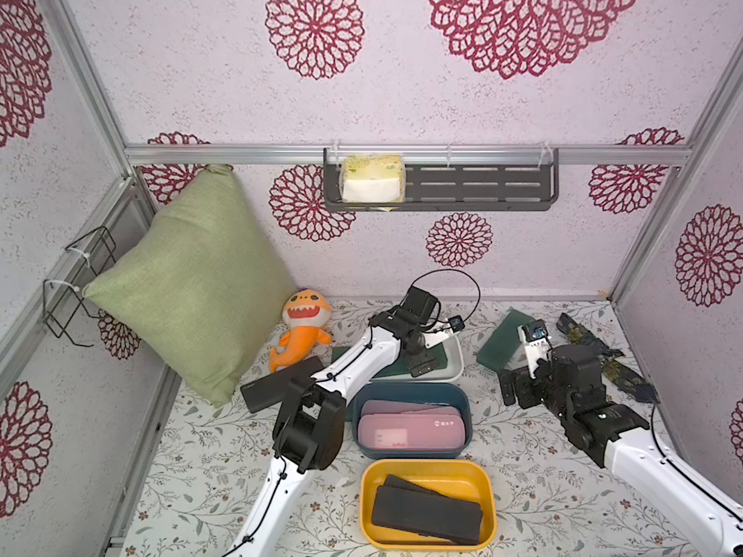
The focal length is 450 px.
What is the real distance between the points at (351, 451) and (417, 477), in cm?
15.0
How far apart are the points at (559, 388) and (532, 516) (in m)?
0.339
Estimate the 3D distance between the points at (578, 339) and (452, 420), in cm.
41.8
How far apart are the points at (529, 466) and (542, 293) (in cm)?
54.2
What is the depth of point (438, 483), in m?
0.906
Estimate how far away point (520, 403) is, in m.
0.769
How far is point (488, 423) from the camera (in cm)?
100.4
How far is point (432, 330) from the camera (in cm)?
93.0
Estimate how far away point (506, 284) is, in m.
1.267
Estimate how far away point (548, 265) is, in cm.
121.7
